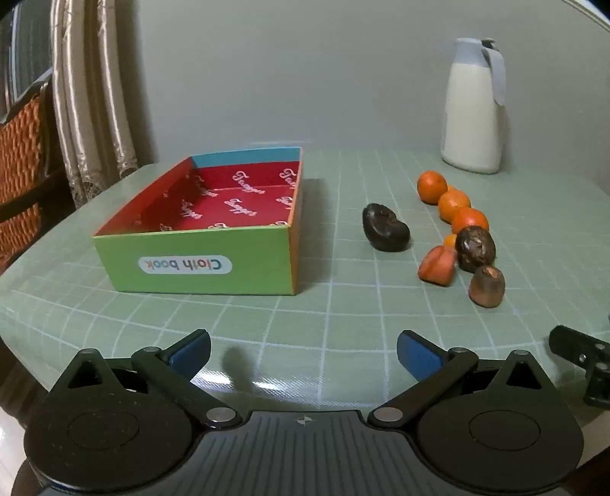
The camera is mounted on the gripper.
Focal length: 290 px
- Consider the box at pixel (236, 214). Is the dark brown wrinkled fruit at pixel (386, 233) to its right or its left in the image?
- right
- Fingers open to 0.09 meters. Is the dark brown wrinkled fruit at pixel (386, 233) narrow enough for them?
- yes
